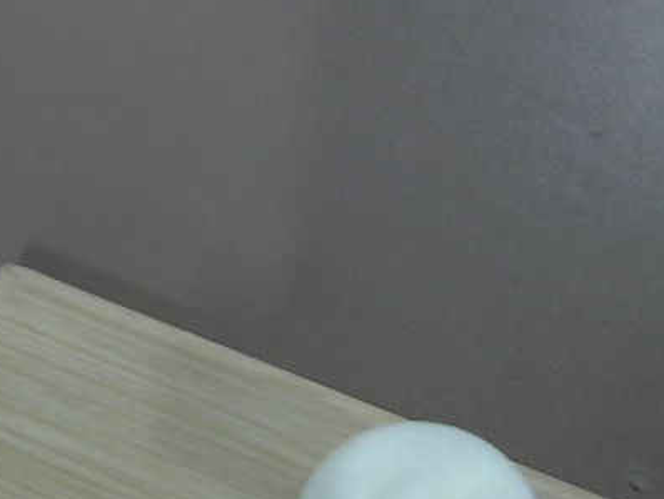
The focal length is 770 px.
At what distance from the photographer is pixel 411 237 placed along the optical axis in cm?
22.9

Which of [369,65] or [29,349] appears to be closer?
[29,349]

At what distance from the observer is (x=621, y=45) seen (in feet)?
0.760

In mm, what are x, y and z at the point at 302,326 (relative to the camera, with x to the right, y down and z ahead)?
(-9, 22, 227)

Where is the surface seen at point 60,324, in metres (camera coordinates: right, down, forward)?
(-0.075, 0.021, 0.216)

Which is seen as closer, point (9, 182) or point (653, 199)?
point (653, 199)

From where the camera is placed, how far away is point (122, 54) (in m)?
0.247

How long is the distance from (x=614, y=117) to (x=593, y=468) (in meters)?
0.102

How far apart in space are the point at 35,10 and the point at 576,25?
174mm

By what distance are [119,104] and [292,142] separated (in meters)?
0.057

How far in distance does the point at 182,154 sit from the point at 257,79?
33 mm

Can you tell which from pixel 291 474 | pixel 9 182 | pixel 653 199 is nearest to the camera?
pixel 291 474

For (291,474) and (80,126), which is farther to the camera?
(80,126)

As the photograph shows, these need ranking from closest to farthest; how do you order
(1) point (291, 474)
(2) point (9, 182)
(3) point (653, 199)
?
(1) point (291, 474) < (3) point (653, 199) < (2) point (9, 182)

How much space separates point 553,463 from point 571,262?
0.186 ft

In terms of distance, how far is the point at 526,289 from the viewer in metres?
0.223

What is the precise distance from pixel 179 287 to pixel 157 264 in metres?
0.010

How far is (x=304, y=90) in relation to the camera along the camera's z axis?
0.785ft

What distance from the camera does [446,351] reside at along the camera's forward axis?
8.75 inches

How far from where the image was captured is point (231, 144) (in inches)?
9.40

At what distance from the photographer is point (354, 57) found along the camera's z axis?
240 mm

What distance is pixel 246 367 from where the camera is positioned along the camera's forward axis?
0.210 meters

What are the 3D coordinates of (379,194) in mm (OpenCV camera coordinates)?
(14, -17, 232)
